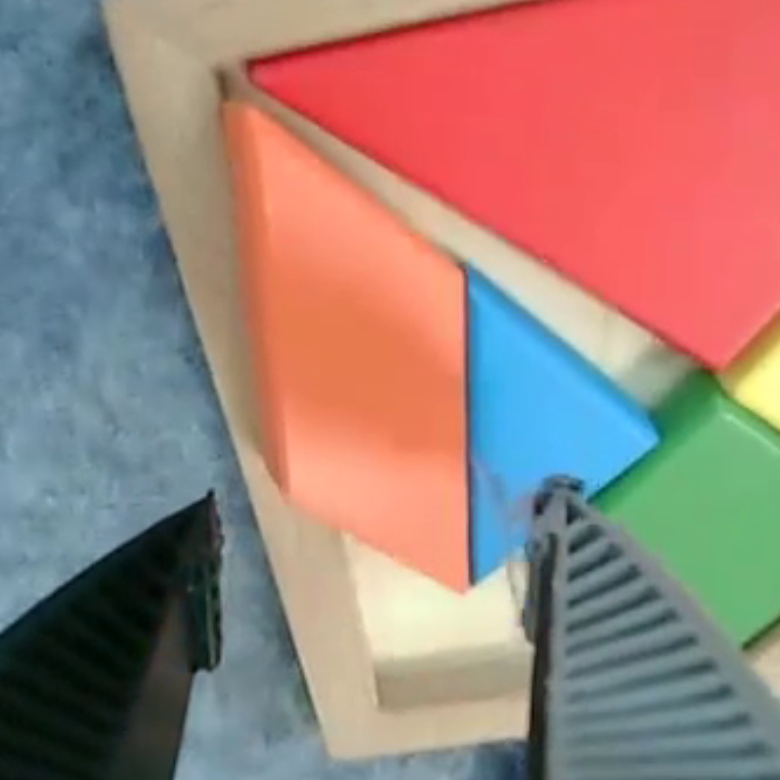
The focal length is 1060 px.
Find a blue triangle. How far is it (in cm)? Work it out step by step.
Location: (544, 408)
Endpoints: (469, 424), (647, 418)
Span in pixels = √((647 − 469)² + (424 − 418)²) = 178 px
Physical span ≈ 2.3 cm
Depth = focal length × physical span ÷ span in pixels = 1060 × 2.3 ÷ 178 = 13.7 cm
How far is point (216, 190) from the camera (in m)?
0.121
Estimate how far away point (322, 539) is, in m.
0.147
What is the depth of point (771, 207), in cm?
11.9
